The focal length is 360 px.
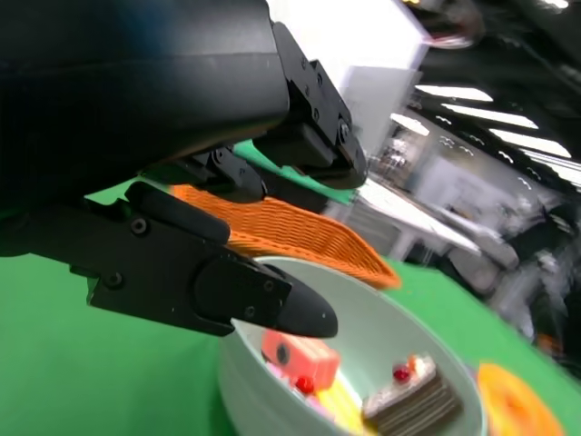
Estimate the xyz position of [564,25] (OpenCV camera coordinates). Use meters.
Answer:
(2.849, -2.050, 3.731)

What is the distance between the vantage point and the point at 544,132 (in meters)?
5.321

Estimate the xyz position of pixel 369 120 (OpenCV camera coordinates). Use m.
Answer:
(0.299, -0.405, 1.462)

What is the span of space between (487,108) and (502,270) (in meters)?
4.543

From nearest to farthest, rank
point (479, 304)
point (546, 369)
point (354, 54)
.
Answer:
point (546, 369)
point (479, 304)
point (354, 54)

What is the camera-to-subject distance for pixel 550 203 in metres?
2.008

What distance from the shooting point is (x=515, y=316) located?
251.0cm

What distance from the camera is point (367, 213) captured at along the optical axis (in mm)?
1220

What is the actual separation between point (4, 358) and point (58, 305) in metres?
0.063

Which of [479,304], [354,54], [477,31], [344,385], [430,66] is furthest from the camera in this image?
[430,66]

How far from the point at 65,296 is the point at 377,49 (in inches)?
86.63

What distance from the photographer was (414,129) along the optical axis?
572.8cm

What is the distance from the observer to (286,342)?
314mm

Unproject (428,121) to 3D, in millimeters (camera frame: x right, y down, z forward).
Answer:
(2125, -1561, 5668)

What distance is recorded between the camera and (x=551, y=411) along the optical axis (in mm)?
497

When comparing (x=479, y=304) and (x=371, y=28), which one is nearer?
(x=479, y=304)

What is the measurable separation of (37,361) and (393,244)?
48.43 inches

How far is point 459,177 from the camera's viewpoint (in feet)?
18.891

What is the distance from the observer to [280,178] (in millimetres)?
1054

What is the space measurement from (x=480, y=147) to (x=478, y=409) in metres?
6.215

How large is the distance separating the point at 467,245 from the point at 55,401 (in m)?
1.480

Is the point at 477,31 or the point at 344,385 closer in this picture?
the point at 344,385

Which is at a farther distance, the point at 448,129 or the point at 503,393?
the point at 448,129
